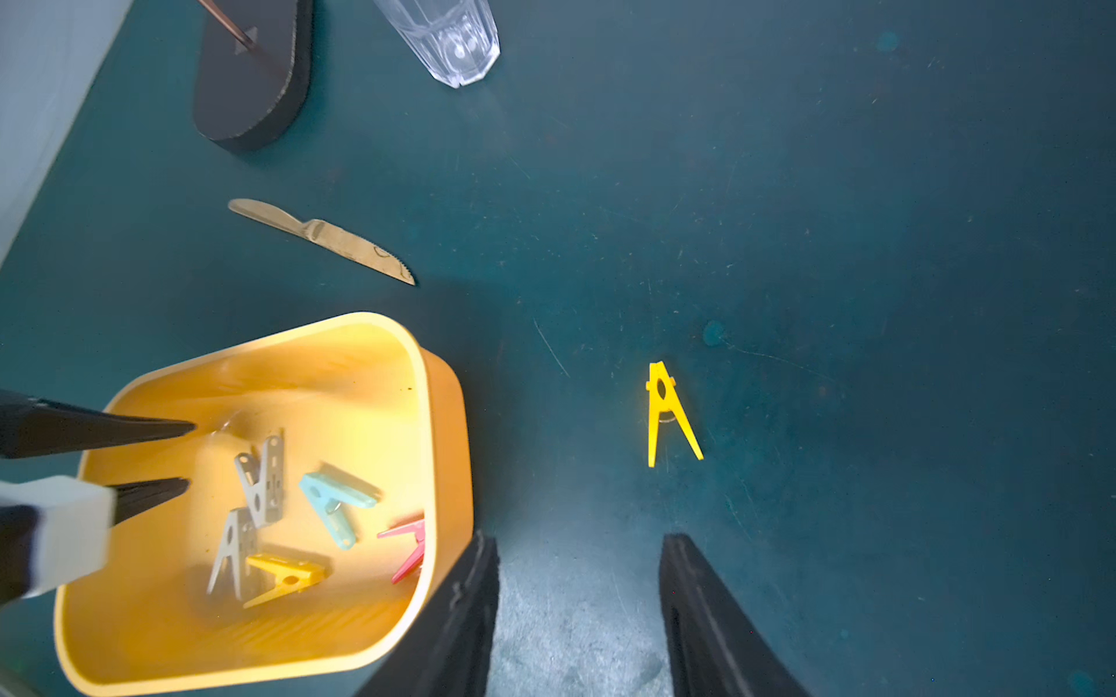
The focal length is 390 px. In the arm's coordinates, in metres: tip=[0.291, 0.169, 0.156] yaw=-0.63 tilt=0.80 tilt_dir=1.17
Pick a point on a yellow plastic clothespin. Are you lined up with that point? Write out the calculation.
Yellow plastic clothespin: at (666, 417)
Going straight down, the gripper lands at: (628, 515)
Gap right in the picture ≈ 0.025 m
Gap up in the picture ≈ 0.052 m
Picture right, in the arm's axes = (cos(yaw), sin(yaw)) = (cos(-0.63), sin(-0.63)) = (0.808, -0.589)
Picture up, in the arm's axes = (-sin(yaw), cos(yaw)) = (0.589, 0.808)
Move = gap right × picture right + gap up × picture up = 0.025 × (0.808, -0.589) + 0.052 × (0.589, 0.808) = (0.051, 0.027) m
New position = tip + move = (0.291, 0.169) + (0.051, 0.027) = (0.342, 0.196) m
Length of the move = √(0.051² + 0.027²) = 0.058 m
Lined up (within 0.02 m)? 0.058 ≥ 0.02, so no
